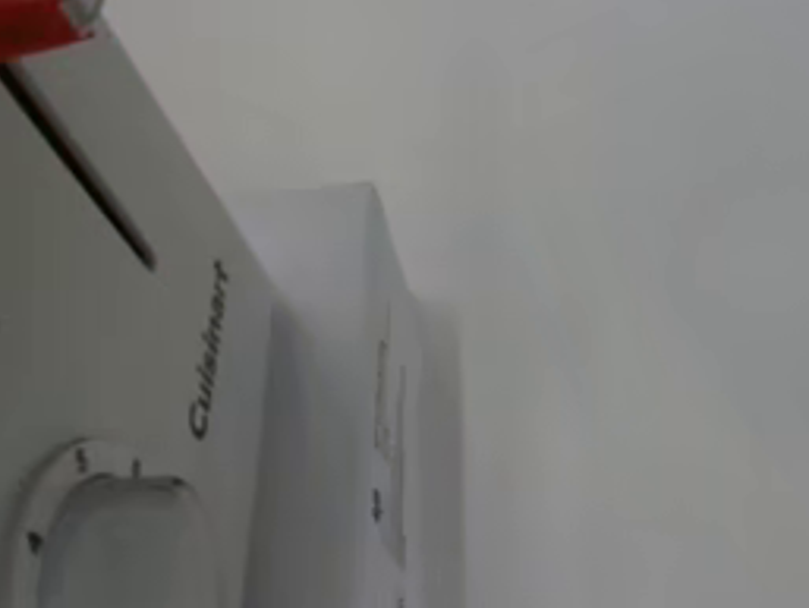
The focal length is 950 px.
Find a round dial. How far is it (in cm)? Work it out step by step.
Pixel: (108, 603)
Edges: (11, 592), (218, 592)
Size in pixels = 218 - 11 = 207 px
Actual size ~ 3.2 cm
Distance = focal length * actual size / size in pixels = 950 * 3.2 / 207 = 14.7 cm
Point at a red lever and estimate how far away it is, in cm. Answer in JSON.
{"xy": [14, 20], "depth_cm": 11.4}
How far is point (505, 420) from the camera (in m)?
0.297
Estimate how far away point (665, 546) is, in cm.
26.7
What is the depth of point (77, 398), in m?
0.152
